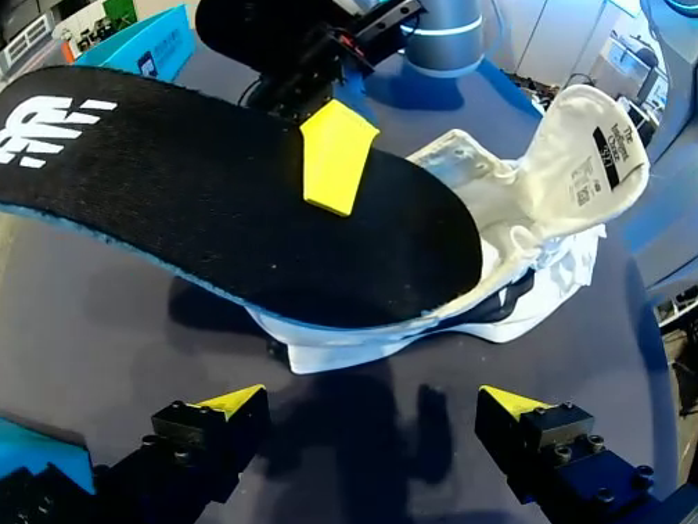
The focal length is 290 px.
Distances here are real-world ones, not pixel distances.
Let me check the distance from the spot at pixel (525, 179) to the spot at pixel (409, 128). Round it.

8 inches

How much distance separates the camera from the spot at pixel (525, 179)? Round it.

6 inches

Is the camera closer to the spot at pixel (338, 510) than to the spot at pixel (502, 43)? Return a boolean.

true

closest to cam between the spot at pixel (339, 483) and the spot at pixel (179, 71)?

the spot at pixel (339, 483)

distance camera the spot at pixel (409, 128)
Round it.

13 inches

